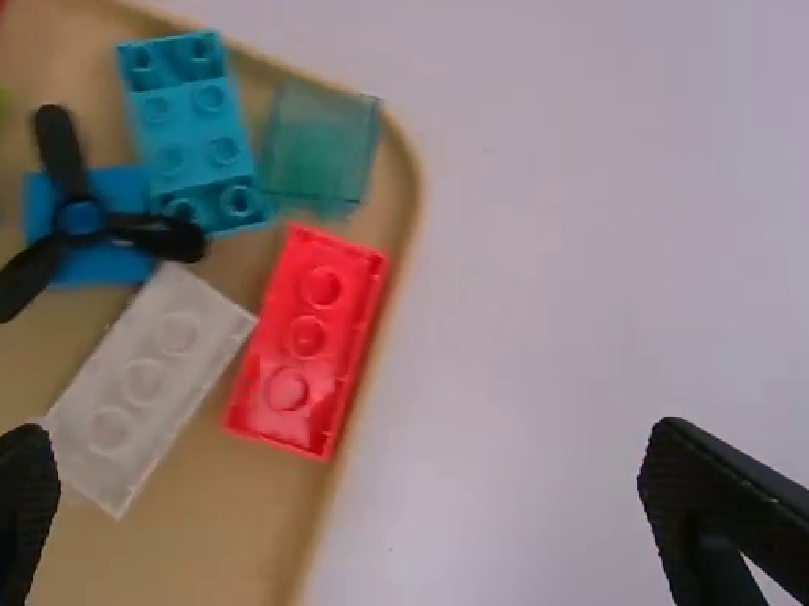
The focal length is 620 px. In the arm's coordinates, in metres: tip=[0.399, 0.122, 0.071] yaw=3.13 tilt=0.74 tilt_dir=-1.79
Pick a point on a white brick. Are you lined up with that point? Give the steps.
White brick: pixel (150, 387)
Going straight down, the gripper lands at: (294, 432)
Gap right in the picture ≈ -0.041 m
Gap up in the picture ≈ 0.013 m
Picture right, in the arm's axes = (cos(yaw), sin(yaw)) = (cos(3.13), sin(3.13)) = (-1.000, 0.012)
Picture up, in the arm's axes = (-sin(yaw), cos(yaw)) = (-0.012, -1.000)
Move = gap right × picture right + gap up × picture up = -0.041 × (-1.000, 0.012) + 0.013 × (-0.012, -1.000) = (0.041, -0.013) m
New position = tip + move = (0.399, 0.122) + (0.041, -0.013) = (0.440, 0.109) m
Length of the move = √(0.041² + (-0.013)²) = 0.043 m
Lined up (within 0.02 m)? 0.043 ≥ 0.02, so no
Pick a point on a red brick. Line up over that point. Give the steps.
Red brick: pixel (307, 337)
Going straight down, the gripper lands at: (294, 432)
Gap right in the picture ≈ 0.004 m
Gap up in the picture ≈ 0.027 m
Picture right, in the arm's axes = (cos(yaw), sin(yaw)) = (cos(3.13), sin(3.13)) = (-1.000, 0.012)
Picture up, in the arm's axes = (-sin(yaw), cos(yaw)) = (-0.012, -1.000)
Move = gap right × picture right + gap up × picture up = 0.004 × (-1.000, 0.012) + 0.027 × (-0.012, -1.000) = (-0.004, -0.027) m
New position = tip + move = (0.399, 0.122) + (-0.004, -0.027) = (0.395, 0.095) m
Length of the move = √((-0.004)² + (-0.027)²) = 0.027 m
Lined up to begin with (within 0.02 m)? 0.027 ≥ 0.02, so no
